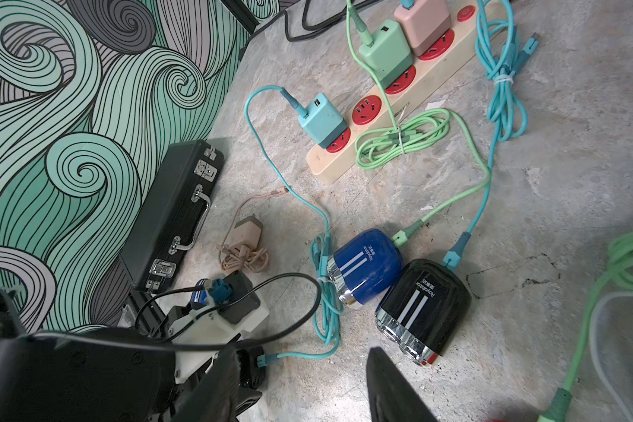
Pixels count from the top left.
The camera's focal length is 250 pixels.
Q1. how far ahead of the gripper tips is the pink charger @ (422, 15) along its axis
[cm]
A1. The axial distance from the jaws to the pink charger @ (422, 15) is 23.6 centimeters.

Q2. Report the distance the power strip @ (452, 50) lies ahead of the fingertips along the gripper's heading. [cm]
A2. Looking down the gripper's axis, the fingertips are behind the power strip @ (452, 50) by 24.1 centimeters.

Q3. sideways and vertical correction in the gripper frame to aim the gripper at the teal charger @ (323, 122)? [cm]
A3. In the end effector's frame, pointing the fingers straight at the teal charger @ (323, 122) calls for a shift of 2.6 centimeters right and 5.1 centimeters up.

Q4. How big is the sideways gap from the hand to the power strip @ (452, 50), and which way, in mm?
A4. I need to move sideways to line up with the power strip @ (452, 50), and the move is 156 millimeters right.

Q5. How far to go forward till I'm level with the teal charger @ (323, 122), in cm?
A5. Along the tool axis, the teal charger @ (323, 122) sits beyond the tool tip by 24.3 centimeters.

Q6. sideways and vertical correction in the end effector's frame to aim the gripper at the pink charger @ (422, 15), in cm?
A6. Aligning the claw with the pink charger @ (422, 15) in the gripper's frame takes 11.7 centimeters right and 14.4 centimeters up.

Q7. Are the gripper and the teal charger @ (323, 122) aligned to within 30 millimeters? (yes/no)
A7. No

